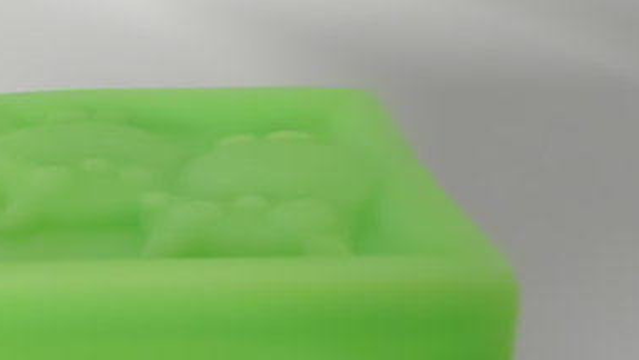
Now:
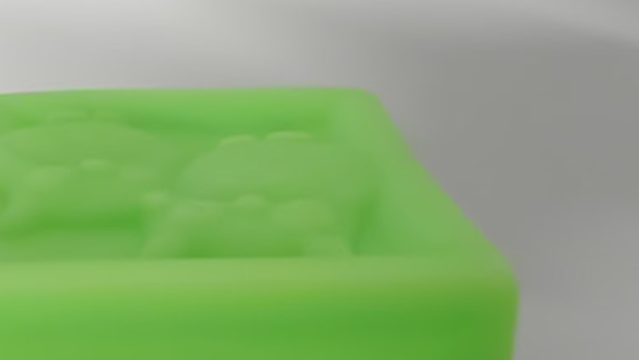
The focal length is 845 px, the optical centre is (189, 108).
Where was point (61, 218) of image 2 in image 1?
moved
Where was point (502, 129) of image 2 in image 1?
[345, 55]
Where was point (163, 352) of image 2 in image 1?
moved
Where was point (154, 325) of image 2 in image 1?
moved
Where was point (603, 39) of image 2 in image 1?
out of view
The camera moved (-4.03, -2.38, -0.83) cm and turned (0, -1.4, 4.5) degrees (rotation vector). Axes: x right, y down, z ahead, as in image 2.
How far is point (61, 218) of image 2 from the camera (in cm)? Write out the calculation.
In image 1: it moved, so can't triangulate
Estimated depth ≈ 8.2 cm
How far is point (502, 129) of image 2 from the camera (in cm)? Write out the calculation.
In image 1: (345, 55)
Lens distortion: small
Corrected for the turn = (345, 55) rotated by (0, 1.4, -4.5) degrees = (362, 42)
Shift in x = 362 − 502 = -140 px
Pixels from centre = 362 − 189 = 173 px
Depth = (focal length × move right − pixels from centre × move ahead) / shift = (845 × (-4.03) − 173 × (-0.83)) / (-140) = (-3405.35 − (-143.59)) / (-140) = -3261.76 / (-140) = 23.3 cm
